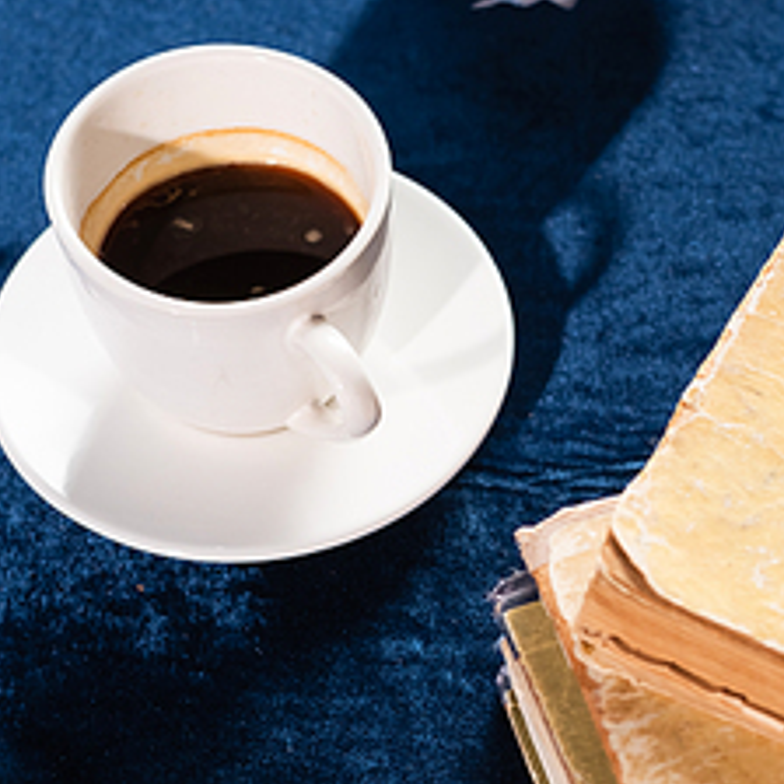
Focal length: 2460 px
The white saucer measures 12.9 centimeters across.
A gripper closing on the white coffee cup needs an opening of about 8.0 centimeters.
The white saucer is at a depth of 61.9 centimeters.
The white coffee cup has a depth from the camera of 57.6 centimeters.
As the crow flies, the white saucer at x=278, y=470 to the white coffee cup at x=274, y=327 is 5.3 centimeters.
